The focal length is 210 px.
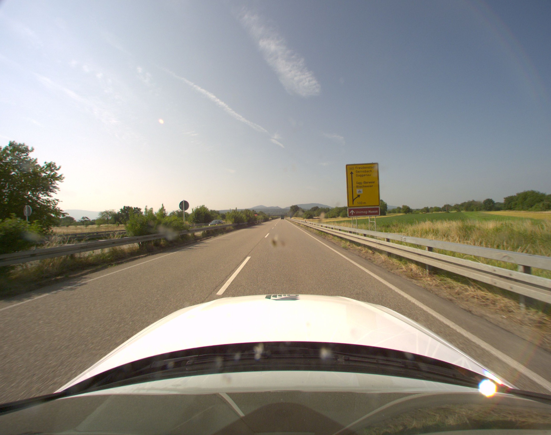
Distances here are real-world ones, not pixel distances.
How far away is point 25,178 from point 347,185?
3091 centimetres

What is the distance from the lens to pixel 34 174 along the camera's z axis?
20.7 metres

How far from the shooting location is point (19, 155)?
816 inches

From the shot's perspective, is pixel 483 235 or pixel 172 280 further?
pixel 483 235

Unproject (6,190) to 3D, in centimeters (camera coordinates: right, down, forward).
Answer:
(-2513, -235, 1897)

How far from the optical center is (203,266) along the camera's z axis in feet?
21.8

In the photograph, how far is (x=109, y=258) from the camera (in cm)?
798

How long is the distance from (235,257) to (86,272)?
4577mm

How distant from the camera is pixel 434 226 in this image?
16.1 metres

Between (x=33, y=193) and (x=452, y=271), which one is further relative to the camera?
(x=33, y=193)

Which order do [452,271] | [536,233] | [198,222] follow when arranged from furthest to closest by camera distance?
[198,222] > [536,233] > [452,271]

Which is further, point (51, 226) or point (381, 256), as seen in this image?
point (51, 226)

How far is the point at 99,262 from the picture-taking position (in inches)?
300

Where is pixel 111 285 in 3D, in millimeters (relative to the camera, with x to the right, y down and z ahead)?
(-3925, 1599, 4811)

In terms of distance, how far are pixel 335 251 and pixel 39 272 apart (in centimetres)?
991

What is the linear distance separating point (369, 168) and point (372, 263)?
10.5 meters

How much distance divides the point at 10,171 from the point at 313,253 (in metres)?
29.4

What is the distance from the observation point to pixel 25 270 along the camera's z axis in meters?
5.67

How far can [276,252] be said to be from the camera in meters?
9.08

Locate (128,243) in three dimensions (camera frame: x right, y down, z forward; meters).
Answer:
(-6.68, 1.20, 9.13)

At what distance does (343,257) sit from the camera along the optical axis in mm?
7754

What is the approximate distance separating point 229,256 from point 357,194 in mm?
10974

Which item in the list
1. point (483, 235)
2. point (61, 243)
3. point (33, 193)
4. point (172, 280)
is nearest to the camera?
point (172, 280)
